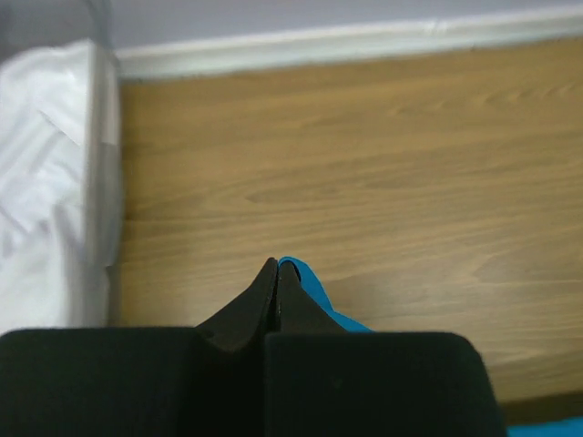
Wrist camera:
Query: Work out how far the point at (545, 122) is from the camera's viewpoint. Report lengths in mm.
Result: About 358 mm from the camera.
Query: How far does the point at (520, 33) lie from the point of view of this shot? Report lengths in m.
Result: Somewhere near 0.38 m.
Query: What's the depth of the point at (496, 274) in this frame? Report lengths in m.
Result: 0.32 m or so.
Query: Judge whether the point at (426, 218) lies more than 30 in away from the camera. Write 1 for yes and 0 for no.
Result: 0
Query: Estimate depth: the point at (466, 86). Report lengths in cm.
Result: I'd estimate 37 cm.
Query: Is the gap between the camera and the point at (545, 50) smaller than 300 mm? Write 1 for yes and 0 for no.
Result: 0
